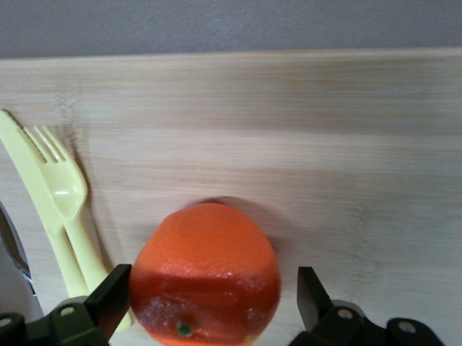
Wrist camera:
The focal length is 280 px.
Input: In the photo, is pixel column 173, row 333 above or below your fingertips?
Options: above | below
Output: below
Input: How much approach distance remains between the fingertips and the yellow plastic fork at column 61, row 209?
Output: 0.8 cm
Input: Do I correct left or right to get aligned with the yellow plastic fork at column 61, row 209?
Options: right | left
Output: left
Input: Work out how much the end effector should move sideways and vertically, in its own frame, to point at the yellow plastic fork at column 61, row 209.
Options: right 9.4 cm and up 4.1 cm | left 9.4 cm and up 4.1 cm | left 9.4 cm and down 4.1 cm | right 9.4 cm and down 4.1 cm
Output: left 9.4 cm and up 4.1 cm
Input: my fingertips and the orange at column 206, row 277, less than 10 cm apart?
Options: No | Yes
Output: Yes
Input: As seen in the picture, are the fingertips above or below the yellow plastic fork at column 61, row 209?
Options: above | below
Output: below
